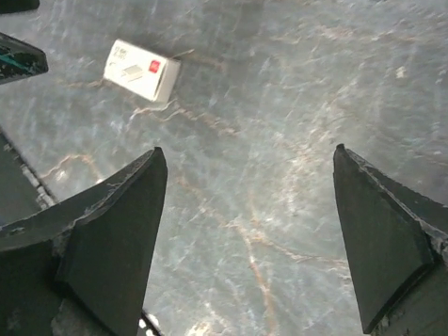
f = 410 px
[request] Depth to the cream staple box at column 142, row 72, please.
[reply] 28.2 cm
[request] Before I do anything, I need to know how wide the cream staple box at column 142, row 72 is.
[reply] 3.0 cm
